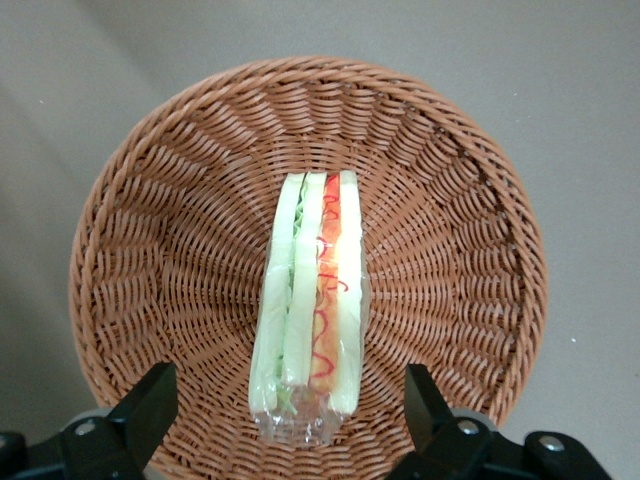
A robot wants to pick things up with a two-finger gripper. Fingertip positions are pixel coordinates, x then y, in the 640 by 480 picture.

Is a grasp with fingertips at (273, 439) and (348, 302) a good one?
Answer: No

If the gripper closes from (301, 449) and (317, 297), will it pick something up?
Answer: No

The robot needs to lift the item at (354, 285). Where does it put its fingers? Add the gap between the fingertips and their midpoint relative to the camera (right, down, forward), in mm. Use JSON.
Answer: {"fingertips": [[229, 371], [390, 373]], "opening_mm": 80, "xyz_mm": [-6, 63, 192]}

